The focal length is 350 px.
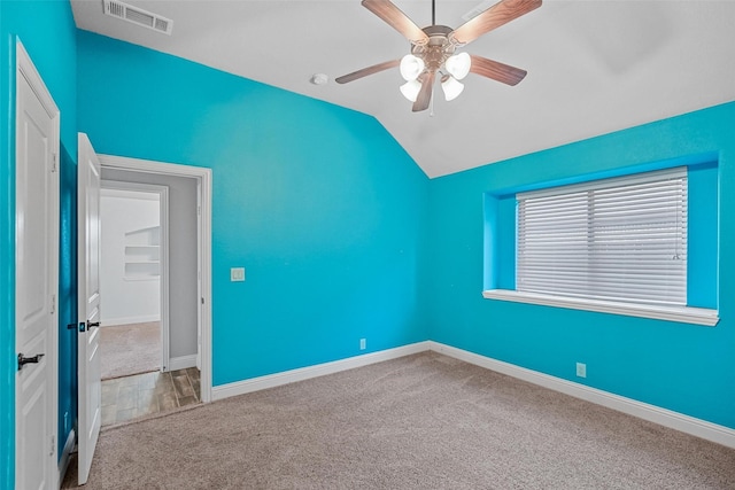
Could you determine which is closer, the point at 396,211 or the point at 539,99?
the point at 539,99

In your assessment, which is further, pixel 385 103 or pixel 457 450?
pixel 385 103

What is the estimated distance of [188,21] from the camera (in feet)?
8.33

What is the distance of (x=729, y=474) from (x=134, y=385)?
4.77 metres

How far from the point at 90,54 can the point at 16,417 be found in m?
2.58

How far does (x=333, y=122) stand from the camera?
153 inches

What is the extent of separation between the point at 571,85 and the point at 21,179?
136 inches

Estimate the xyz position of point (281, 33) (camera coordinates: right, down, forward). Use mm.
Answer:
(-651, -1608, 2678)

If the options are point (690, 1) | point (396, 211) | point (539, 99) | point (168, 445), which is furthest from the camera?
point (396, 211)

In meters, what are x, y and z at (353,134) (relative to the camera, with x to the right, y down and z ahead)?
(-0.17, -1.27, 4.05)

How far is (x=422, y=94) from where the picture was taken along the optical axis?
218cm

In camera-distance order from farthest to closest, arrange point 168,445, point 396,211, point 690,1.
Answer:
point 396,211
point 168,445
point 690,1

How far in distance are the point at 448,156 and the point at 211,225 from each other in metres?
2.76

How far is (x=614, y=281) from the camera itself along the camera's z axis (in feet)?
10.7

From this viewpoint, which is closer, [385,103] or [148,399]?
[148,399]

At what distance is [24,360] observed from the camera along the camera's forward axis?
1.36m

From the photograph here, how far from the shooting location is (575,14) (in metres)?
2.28

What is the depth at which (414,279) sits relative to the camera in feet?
15.2

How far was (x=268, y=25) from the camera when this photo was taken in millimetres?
2590

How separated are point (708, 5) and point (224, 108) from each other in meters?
3.47

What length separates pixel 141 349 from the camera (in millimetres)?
4871

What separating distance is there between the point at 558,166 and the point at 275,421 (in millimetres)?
3398

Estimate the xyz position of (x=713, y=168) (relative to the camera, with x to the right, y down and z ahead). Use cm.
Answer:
(262, -58, 267)
